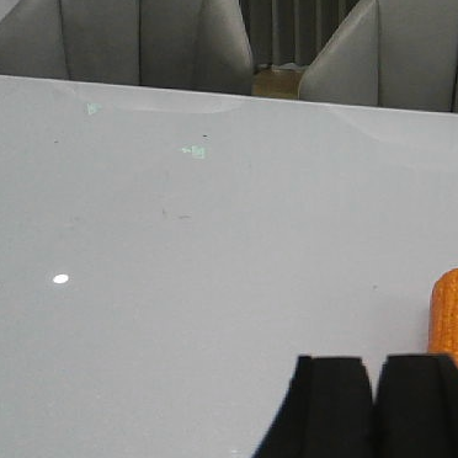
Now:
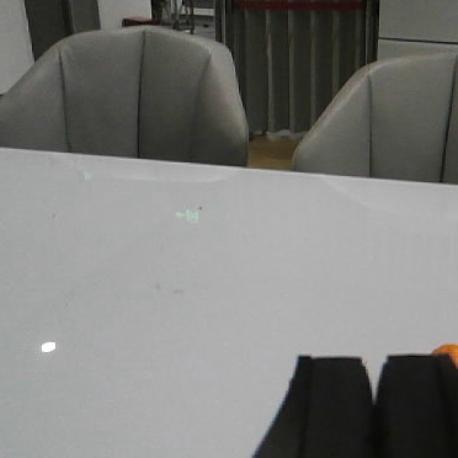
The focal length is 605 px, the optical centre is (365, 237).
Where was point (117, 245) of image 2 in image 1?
[121, 176]
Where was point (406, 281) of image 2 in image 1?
[413, 213]
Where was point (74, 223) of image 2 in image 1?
[78, 153]
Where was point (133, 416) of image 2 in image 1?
[142, 344]
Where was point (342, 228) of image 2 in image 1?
[349, 160]
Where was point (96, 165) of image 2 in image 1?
[98, 94]
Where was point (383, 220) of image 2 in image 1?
[390, 152]
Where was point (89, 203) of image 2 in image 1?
[92, 133]
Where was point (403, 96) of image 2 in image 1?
[412, 22]
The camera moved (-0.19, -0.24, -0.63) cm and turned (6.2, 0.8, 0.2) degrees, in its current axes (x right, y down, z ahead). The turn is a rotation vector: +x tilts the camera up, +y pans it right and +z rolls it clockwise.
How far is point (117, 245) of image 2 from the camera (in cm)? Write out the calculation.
Same point in image 1: (121, 176)
Lens distortion: small
Corrected for the turn = (121, 176) rotated by (-6.2, -0.8, -0.2) degrees = (112, 242)
Shift in x = 112 - 117 = -5 px, too small to triangulate
Depth by eye ~ 64.7 cm
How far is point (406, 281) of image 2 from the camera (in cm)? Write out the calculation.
Same point in image 1: (413, 213)
Lens distortion: small
Corrected for the turn = (413, 213) rotated by (-6.2, -0.8, -0.2) degrees = (405, 278)
Shift in y = 278 - 281 = -3 px, too small to triangulate
Depth by eye ~ 60.0 cm
